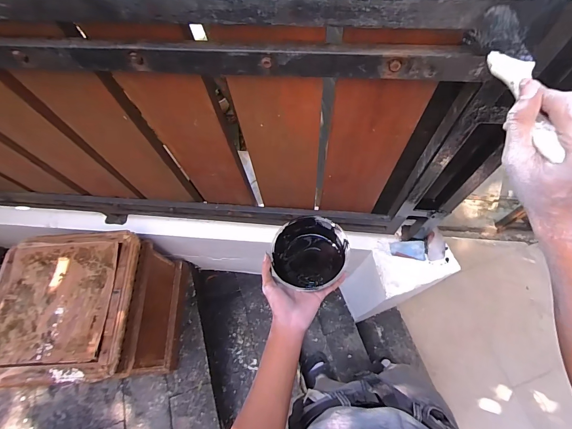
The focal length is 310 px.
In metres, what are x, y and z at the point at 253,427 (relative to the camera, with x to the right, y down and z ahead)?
(-0.045, 0.305, 0.473)

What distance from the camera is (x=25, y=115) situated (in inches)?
25.39

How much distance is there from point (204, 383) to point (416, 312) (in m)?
1.215

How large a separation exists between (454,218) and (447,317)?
725 millimetres

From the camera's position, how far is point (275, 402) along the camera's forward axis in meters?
0.490

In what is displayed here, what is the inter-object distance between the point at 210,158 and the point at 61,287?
0.613m

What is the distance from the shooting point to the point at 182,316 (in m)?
1.268

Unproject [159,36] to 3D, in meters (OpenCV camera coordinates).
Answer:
(-0.158, -0.225, 0.383)

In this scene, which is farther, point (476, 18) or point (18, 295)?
point (18, 295)

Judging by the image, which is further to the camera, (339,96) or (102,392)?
(102,392)

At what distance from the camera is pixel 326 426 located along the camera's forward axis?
0.482 metres

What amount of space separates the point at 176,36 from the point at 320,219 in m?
0.377

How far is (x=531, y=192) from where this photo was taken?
254mm

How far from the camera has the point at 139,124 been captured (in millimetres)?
587

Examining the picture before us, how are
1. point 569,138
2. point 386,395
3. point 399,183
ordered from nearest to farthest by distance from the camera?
1. point 569,138
2. point 386,395
3. point 399,183

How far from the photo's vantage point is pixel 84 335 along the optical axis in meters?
0.846

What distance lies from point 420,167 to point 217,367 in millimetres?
1159

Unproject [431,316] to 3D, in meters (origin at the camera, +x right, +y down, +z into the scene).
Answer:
(0.838, 0.577, 1.810)

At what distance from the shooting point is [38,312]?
0.875 metres

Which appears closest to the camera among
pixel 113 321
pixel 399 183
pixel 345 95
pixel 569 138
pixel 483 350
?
pixel 569 138

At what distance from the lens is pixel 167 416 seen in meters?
1.178

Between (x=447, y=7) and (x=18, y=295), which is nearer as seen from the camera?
(x=447, y=7)
